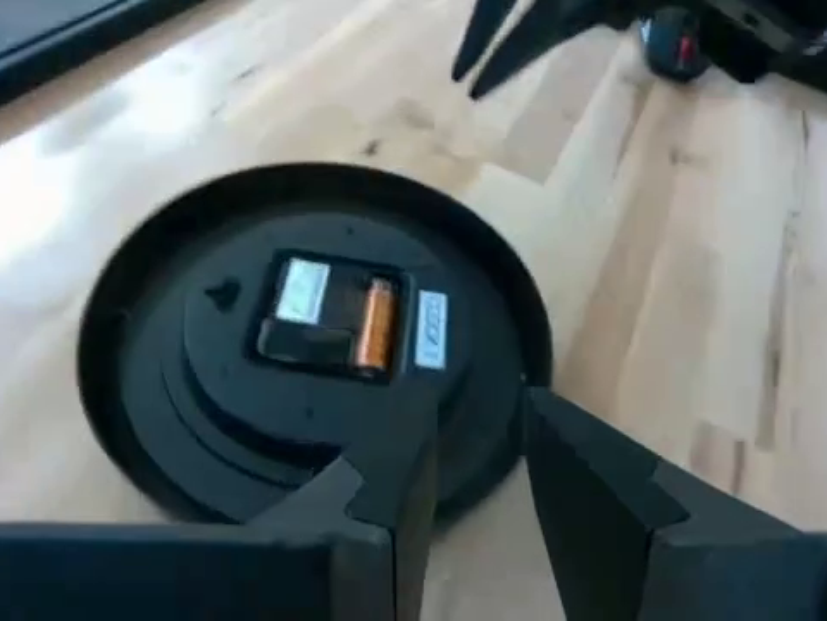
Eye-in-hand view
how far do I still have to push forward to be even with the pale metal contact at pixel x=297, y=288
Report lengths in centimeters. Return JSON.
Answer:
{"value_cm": 14.8}
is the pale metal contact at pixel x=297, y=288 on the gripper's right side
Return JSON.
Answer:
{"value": false}
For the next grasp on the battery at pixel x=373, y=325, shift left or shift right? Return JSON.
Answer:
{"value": "left"}
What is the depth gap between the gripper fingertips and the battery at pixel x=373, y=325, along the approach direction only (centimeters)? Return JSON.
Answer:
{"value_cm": 13.6}
